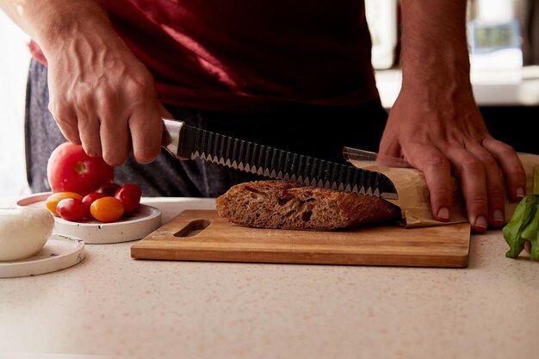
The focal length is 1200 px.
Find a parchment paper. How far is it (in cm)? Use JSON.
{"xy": [422, 200], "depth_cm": 107.7}
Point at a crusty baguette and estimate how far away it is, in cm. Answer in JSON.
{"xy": [300, 207], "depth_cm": 105.5}
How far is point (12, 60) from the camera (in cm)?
164.1
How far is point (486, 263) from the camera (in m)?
0.972
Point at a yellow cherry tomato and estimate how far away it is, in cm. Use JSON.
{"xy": [58, 199], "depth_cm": 111.5}
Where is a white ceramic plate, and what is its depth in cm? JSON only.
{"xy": [99, 228], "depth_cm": 105.1}
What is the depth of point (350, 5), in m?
1.276
